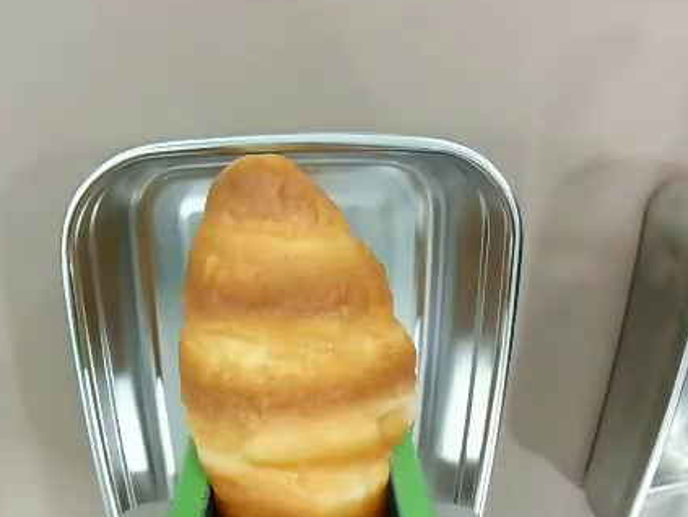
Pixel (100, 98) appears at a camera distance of 18.9 centimeters.
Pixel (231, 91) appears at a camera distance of 19.6 centimeters.
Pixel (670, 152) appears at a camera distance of 22.6 centimeters.
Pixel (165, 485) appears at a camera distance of 22.2 centimeters.
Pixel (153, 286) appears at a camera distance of 20.6 centimeters.
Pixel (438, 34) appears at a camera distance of 20.1 centimeters.
